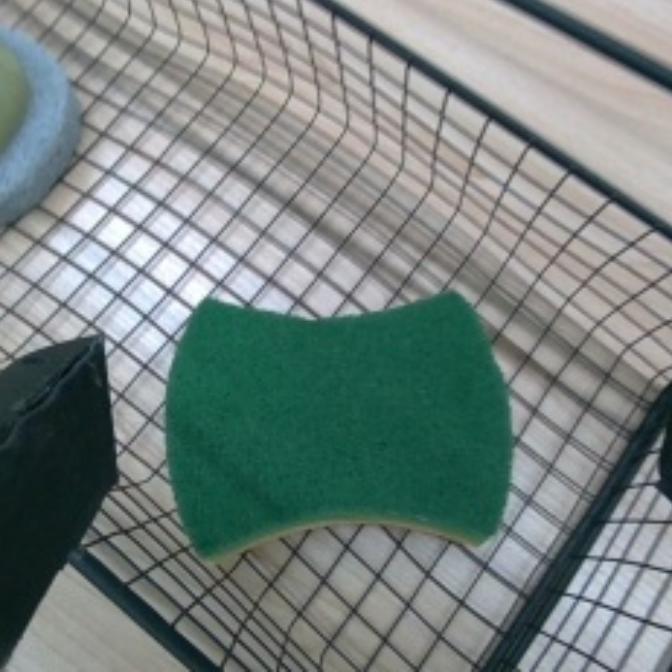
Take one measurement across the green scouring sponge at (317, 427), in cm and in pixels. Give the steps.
Real size ≈ 9.9 cm
Endpoints: (166, 433), (509, 421)
Size in pixels = √((509 - 166)² + (433 - 421)²) = 343 px
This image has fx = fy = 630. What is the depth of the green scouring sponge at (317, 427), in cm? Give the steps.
Distance = focal length · real size / size in pixels = 630 · 9.9 / 343 = 18.2 cm
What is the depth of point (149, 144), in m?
0.246
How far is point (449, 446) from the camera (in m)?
0.181
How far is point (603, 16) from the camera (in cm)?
26.8
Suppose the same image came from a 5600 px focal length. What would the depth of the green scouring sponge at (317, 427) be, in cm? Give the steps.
Distance = focal length · real size / size in pixels = 5600 · 9.9 / 343 = 161.6 cm
